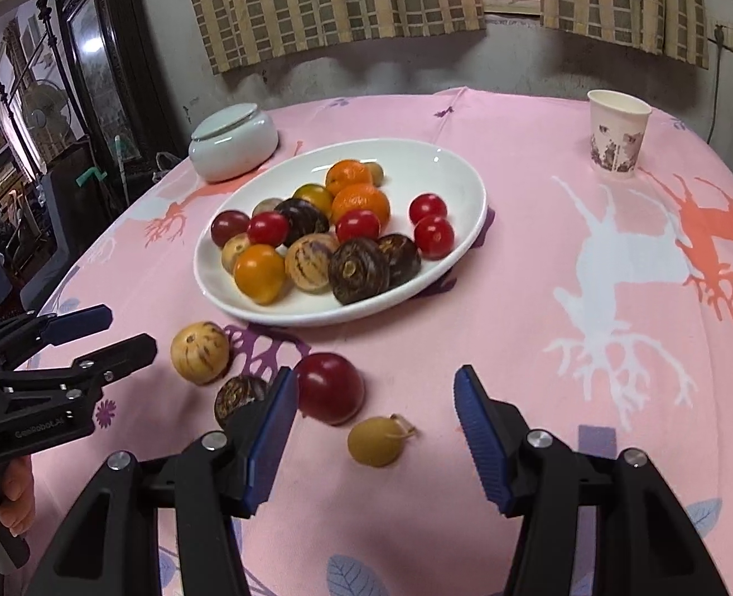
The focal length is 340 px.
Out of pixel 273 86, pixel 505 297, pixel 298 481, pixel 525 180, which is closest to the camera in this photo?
pixel 298 481

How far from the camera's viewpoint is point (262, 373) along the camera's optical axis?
0.715 feet

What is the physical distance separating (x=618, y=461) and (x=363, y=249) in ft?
0.577

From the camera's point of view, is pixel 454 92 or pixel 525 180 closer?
pixel 525 180

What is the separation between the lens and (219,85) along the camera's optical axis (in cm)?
108.6

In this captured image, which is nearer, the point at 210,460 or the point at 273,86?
the point at 210,460

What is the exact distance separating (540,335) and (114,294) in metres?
0.421

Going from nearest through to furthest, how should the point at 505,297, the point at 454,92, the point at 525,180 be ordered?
the point at 505,297 < the point at 525,180 < the point at 454,92

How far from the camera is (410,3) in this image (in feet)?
2.057

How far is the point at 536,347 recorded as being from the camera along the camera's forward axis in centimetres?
18.9

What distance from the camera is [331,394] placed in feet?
0.560

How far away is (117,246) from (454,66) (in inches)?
37.14

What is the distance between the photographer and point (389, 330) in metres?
0.223

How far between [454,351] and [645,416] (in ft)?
0.417

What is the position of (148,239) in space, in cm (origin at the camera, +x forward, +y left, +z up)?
(38.4, 29.0, 7.5)

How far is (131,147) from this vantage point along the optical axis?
45.79 inches

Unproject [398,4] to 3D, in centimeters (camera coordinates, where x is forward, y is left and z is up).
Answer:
(61.9, -7.3, 73.0)

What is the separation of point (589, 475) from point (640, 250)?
23.1 centimetres

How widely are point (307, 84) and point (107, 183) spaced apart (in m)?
1.180

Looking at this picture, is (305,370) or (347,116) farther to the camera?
(347,116)

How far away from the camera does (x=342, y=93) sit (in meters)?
0.985

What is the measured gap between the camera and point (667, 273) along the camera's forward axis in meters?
0.185

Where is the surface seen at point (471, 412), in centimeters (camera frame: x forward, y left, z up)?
(10.0, -3.2, -3.6)
